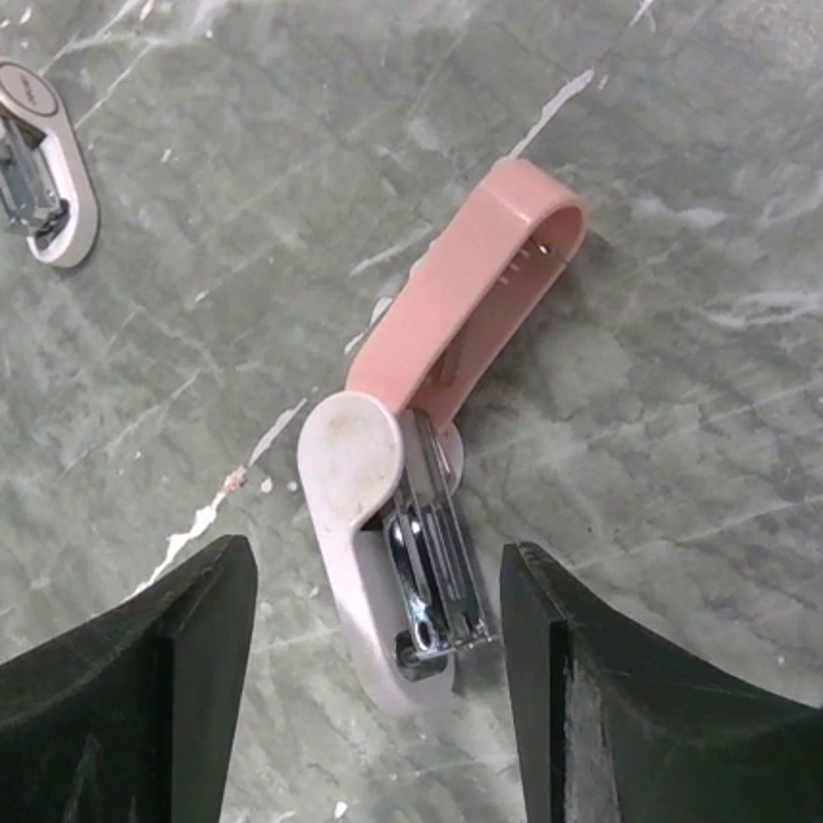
In camera coordinates, the pale-pink stapler seen at (x=379, y=443) has a depth of 16 cm.
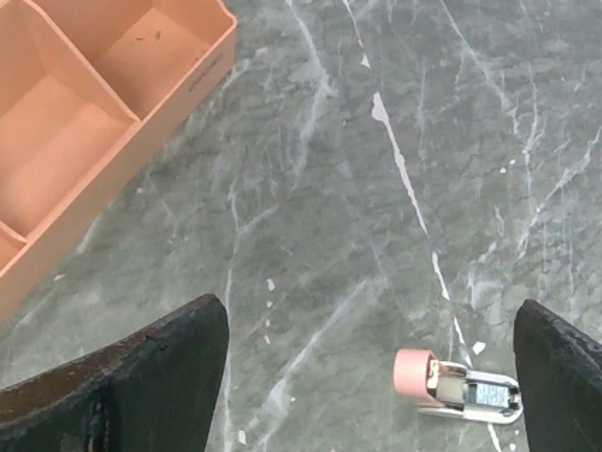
In camera coordinates, the pink stapler seen at (x=451, y=390) has a depth of 33 cm.
